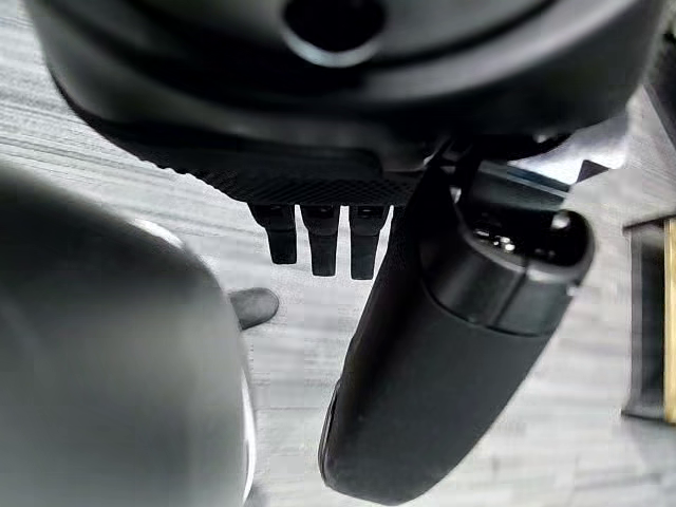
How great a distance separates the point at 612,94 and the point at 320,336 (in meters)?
0.582

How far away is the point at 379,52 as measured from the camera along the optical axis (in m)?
0.041

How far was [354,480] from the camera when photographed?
8.6 cm

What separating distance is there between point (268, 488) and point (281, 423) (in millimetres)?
109

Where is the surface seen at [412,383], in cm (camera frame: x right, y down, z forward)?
(1.2, 2.4, 6.4)

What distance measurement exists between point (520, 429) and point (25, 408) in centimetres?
85.4

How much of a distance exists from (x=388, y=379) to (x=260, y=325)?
0.538 m

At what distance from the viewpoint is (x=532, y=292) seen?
49mm

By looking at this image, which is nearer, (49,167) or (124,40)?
(124,40)

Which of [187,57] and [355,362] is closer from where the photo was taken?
[187,57]

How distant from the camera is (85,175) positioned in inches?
20.20

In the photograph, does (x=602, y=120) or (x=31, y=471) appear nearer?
(x=602, y=120)

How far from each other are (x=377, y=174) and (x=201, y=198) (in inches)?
22.88

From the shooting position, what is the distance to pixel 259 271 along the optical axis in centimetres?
58.4

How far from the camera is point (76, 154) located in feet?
1.682

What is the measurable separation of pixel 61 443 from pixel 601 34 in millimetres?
237

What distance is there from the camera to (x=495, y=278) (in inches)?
1.93

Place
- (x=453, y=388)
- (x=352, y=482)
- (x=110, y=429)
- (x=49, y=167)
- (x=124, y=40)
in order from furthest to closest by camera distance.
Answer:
1. (x=49, y=167)
2. (x=110, y=429)
3. (x=352, y=482)
4. (x=453, y=388)
5. (x=124, y=40)

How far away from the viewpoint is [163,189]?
0.546 m

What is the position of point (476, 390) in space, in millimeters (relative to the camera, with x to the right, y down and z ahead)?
(24, 24, 62)

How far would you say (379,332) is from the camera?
0.067m

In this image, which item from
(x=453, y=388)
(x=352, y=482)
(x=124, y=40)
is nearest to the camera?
(x=124, y=40)

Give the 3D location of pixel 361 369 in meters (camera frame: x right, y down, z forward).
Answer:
(0.002, 0.024, 0.073)
